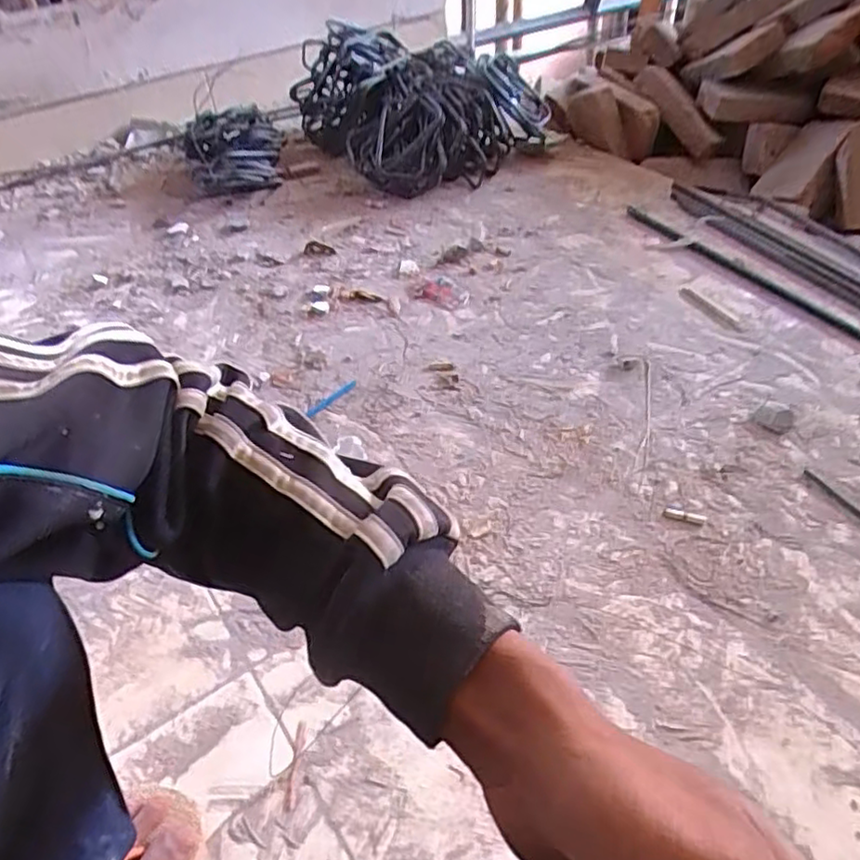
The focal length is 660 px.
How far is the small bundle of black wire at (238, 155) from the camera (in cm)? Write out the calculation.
Endpoints: (181, 145), (282, 145)
True size ≈ 16.6 cm
Size in pixels = 282 - 181 = 101 px
Depth = focal length * true size / size in pixels = 660 * 16.6 / 101 = 108.5 cm
